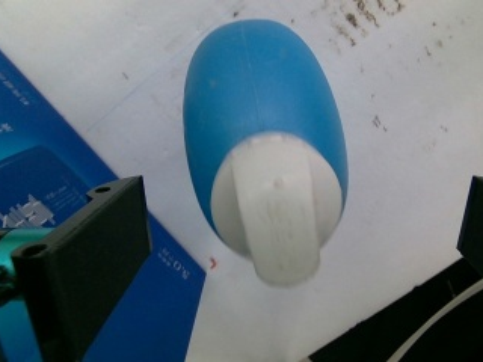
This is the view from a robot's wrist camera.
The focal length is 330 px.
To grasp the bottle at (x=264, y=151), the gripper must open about 2 inches.
